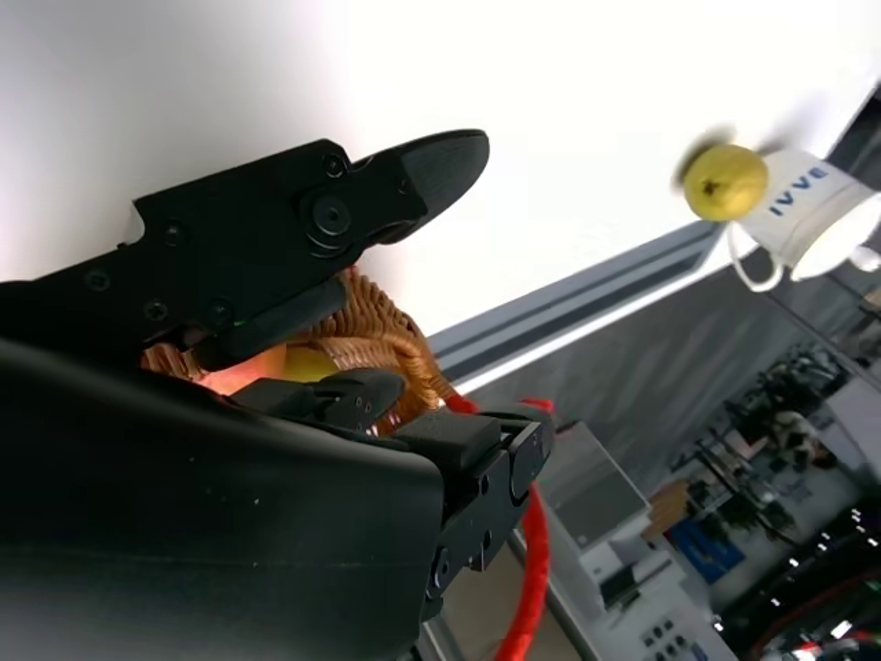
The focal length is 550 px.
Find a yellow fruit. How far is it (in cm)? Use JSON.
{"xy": [724, 182], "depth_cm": 39.3}
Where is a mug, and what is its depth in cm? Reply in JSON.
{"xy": [814, 219], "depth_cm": 42.0}
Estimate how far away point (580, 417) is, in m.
2.913
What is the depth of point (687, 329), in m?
2.715
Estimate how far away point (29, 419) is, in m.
0.048
